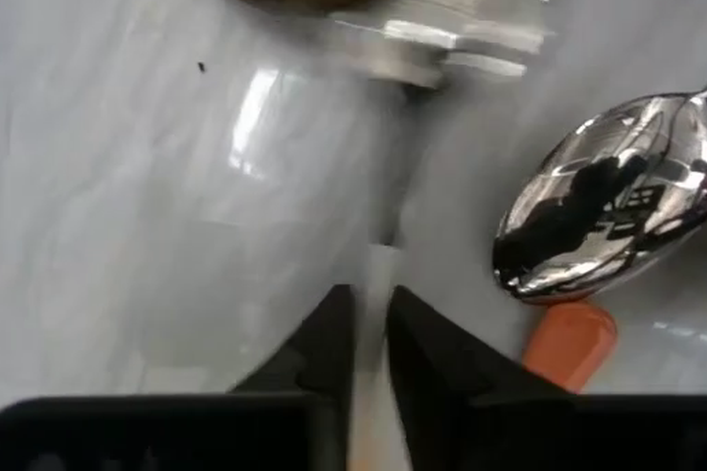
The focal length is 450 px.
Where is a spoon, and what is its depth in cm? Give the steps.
Location: (621, 194)
Edges: (608, 112), (685, 237)
Size in pixels = √((685 - 608)² + (237 - 112)²) = 147 px
Actual size ≈ 2.9 cm
Distance from the camera = focal length · actual size / size in pixels = 450 · 2.9 / 147 = 8.9 cm
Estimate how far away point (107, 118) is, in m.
0.101
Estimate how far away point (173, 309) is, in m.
0.111
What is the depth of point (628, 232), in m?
0.084
